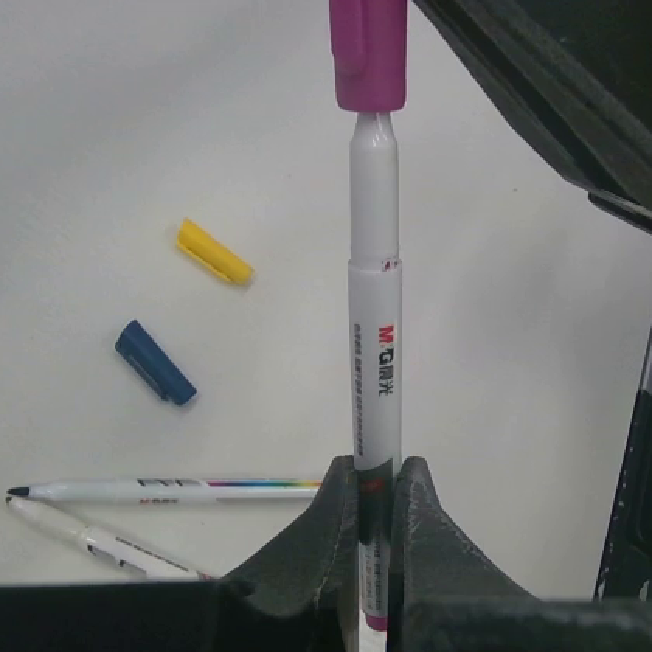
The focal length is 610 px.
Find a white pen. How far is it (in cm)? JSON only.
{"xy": [371, 350], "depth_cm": 11.2}
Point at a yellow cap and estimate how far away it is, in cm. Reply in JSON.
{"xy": [213, 252], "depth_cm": 29.8}
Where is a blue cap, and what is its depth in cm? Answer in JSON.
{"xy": [156, 362], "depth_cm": 26.2}
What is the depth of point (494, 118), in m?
0.506
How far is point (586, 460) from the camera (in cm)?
41.4
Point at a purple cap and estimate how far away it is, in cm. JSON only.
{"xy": [370, 53], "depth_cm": 8.9}
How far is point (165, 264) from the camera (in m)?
0.291
